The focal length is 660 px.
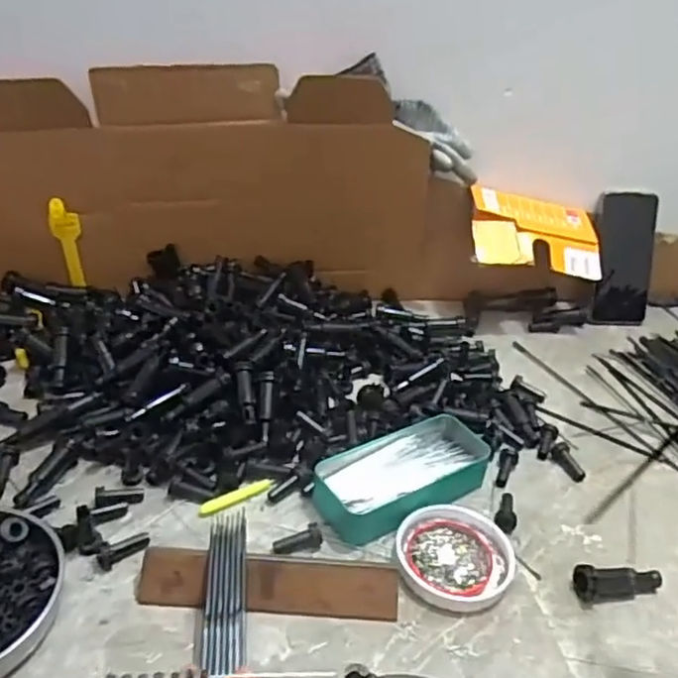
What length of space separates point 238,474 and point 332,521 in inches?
3.90

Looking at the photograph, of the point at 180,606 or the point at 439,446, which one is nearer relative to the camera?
the point at 180,606

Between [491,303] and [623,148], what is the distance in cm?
36.1

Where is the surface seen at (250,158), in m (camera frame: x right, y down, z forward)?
(-0.102, -0.208, 0.763)

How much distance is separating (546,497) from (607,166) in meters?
0.660

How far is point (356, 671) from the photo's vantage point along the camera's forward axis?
1.385 ft

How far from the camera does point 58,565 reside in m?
0.457

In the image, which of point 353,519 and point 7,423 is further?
point 7,423

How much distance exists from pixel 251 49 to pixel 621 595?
925 millimetres

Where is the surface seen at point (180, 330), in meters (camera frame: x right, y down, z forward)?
(-0.166, -0.009, 0.694)

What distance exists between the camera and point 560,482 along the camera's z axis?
0.605 m

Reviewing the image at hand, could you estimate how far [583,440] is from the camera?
657 mm

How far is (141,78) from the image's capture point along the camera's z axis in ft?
2.344

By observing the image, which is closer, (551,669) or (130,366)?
(551,669)

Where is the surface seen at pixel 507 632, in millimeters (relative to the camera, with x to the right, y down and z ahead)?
(119, 208, 470)

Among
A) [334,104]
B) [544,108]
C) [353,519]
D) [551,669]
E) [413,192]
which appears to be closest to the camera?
[551,669]

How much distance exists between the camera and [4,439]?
0.584 metres

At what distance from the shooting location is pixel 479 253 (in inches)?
30.71

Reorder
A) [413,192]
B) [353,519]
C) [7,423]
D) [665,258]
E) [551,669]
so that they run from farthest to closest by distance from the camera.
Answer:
1. [665,258]
2. [413,192]
3. [7,423]
4. [353,519]
5. [551,669]

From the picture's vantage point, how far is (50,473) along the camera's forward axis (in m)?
0.553

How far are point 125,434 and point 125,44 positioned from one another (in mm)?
625

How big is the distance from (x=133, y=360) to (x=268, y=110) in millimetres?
312

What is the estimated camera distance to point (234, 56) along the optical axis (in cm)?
103.5
